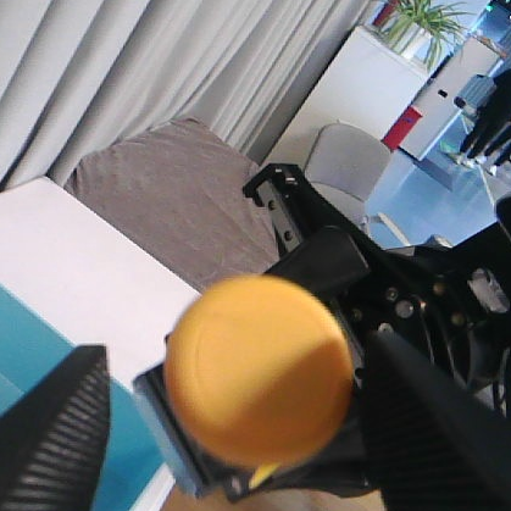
[request] how wide is the yellow cap, more than 15 mm? Format: JSON
[reply] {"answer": true}
